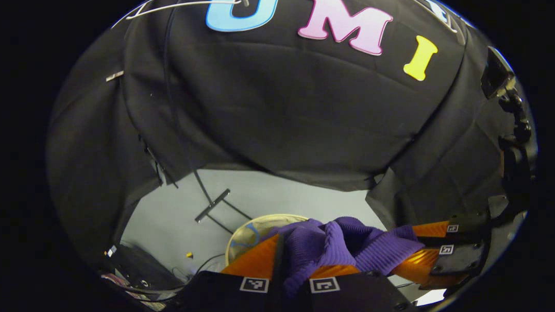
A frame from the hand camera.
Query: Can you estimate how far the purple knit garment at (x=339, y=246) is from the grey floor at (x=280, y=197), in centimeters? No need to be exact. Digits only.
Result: 93
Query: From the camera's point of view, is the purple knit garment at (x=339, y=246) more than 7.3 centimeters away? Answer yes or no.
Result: Yes.
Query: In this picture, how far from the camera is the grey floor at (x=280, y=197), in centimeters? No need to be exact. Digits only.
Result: 101
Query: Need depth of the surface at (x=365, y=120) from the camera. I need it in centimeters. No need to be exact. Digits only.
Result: 66
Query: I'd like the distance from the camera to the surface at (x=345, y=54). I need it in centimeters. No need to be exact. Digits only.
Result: 48
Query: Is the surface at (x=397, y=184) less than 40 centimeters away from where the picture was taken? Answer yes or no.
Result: No.
